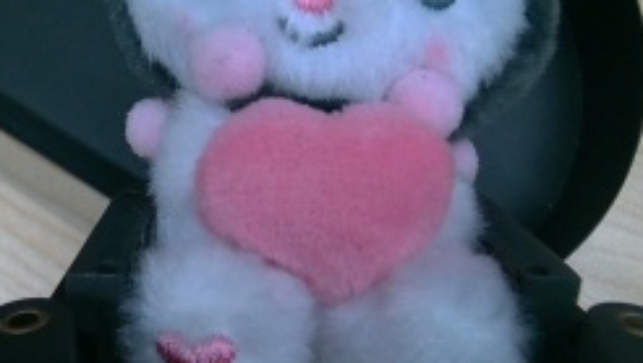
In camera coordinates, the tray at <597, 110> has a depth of 19 centimetres.
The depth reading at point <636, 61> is 18 centimetres.
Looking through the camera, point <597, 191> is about 18 centimetres away.
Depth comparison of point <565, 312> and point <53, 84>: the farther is point <53, 84>.
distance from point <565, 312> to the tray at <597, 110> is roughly 14 centimetres
